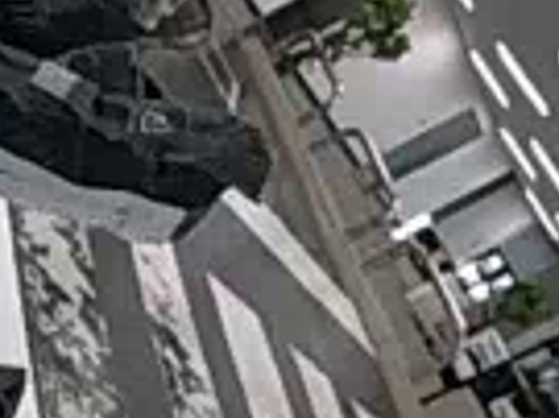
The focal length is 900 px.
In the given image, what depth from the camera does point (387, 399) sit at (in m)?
6.678

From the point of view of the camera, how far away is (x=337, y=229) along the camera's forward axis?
8014 mm

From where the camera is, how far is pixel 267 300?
486.3 cm

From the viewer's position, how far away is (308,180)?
8.035m

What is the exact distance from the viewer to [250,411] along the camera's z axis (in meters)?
3.679

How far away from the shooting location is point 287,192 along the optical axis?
24.145 ft

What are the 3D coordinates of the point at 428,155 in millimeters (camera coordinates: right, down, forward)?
(1499, -546, 8910)

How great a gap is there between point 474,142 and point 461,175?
35.2 centimetres

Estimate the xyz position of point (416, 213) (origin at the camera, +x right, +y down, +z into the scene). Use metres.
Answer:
(1.382, 0.031, 9.001)

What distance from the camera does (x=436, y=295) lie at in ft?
30.703

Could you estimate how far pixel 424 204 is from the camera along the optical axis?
896.3cm

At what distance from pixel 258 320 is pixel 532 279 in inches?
214.02

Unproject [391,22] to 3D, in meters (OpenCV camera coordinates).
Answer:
(1.064, -1.767, 8.345)

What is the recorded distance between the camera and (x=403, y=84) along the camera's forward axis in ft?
28.598

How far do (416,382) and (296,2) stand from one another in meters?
3.648

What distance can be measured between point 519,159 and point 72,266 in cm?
666.0
